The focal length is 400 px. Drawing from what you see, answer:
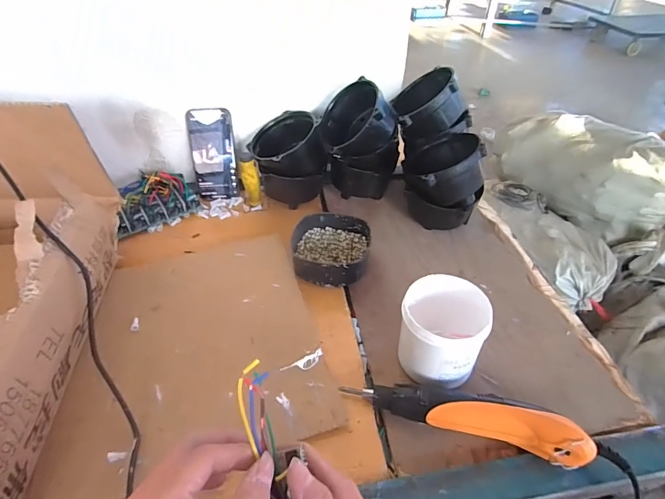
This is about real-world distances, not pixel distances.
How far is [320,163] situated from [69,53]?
442mm

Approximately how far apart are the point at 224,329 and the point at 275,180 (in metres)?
0.289

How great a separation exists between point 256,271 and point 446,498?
0.379 m

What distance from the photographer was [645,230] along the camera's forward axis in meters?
1.364

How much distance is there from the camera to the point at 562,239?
1339 millimetres

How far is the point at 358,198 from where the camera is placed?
78.3 centimetres

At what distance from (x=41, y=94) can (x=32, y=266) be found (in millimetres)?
406

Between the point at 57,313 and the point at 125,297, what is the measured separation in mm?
135

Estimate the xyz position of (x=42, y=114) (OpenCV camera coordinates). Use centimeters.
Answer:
(-37.2, -17.2, 50.8)

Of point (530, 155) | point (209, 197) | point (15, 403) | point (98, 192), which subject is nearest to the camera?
point (15, 403)

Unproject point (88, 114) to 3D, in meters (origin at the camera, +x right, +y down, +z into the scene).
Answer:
(-0.432, -0.239, 0.702)

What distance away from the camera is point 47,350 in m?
0.409

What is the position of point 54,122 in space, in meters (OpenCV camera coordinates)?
(-0.363, -0.166, 0.516)

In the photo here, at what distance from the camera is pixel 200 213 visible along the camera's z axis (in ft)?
2.400

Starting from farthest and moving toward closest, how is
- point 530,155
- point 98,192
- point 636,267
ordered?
point 530,155
point 636,267
point 98,192

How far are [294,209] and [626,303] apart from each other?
1260 mm

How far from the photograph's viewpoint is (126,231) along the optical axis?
68.4 cm

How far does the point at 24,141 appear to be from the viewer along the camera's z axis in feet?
1.714

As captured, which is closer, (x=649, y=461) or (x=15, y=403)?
(x=15, y=403)

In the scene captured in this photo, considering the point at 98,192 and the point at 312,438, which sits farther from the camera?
the point at 98,192

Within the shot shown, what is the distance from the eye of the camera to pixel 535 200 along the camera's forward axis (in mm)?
1532

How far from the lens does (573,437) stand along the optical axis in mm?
386

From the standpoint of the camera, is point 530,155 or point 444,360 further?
point 530,155
